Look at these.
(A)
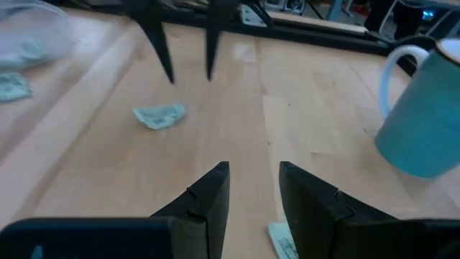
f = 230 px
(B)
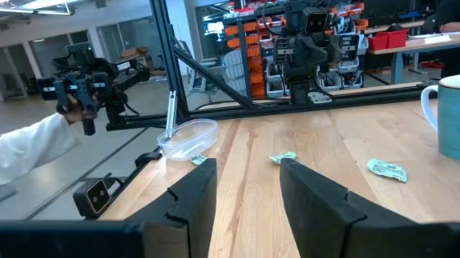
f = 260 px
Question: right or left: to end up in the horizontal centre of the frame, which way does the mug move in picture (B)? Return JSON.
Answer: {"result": "left"}

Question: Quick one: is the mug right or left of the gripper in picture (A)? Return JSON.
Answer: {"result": "right"}

